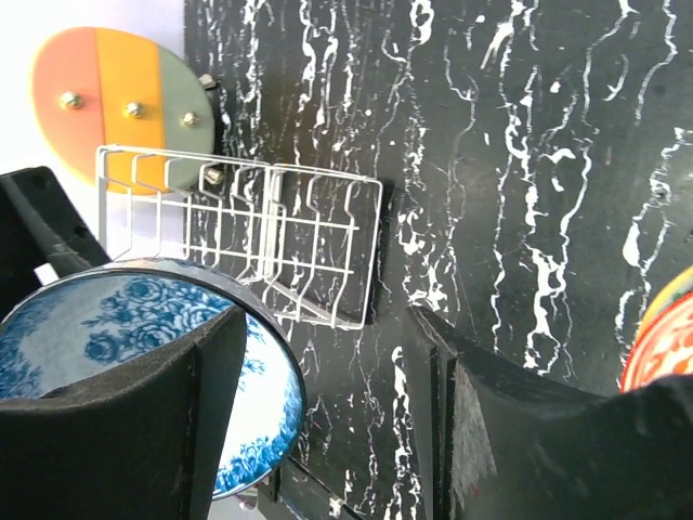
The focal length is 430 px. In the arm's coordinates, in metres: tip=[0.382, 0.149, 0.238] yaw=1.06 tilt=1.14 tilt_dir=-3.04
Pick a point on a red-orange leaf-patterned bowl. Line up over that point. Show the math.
Red-orange leaf-patterned bowl: pixel (663, 352)
Spot straight below the gripper: (577, 281)
Error right in the picture ≈ 0.074 m
Error up in the picture ≈ -0.018 m
Picture right, in the arm's axes = (cos(yaw), sin(yaw)) = (cos(1.06), sin(1.06)) = (0.489, 0.872)
Picture up, in the arm's axes = (-sin(yaw), cos(yaw)) = (-0.872, 0.489)
Move = error right × picture right + error up × picture up = 0.074 × (0.489, 0.872) + (-0.018) × (-0.872, 0.489) = (0.052, 0.056) m
Goal = tip + move = (0.382, 0.149) + (0.052, 0.056) = (0.434, 0.205) m
Distance to move = √(0.052² + 0.056²) = 0.076 m
Lined up to begin with (within 0.02 m)? 0.076 ≥ 0.02, so no
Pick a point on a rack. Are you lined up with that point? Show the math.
Rack: pixel (292, 230)
Spot straight below the gripper: (577, 281)
Error right in the picture ≈ -0.346 m
Error up in the picture ≈ 0.043 m
Picture right, in the arm's axes = (cos(yaw), sin(yaw)) = (cos(1.06), sin(1.06)) = (0.489, 0.872)
Picture up, in the arm's axes = (-sin(yaw), cos(yaw)) = (-0.872, 0.489)
Move = error right × picture right + error up × picture up = -0.346 × (0.489, 0.872) + 0.043 × (-0.872, 0.489) = (-0.207, -0.281) m
Goal = tip + move = (0.382, 0.149) + (-0.207, -0.281) = (0.175, -0.132) m
Distance to move = √((-0.207)² + (-0.281)²) = 0.349 m
Lined up (within 0.02 m)? 0.349 ≥ 0.02, so no
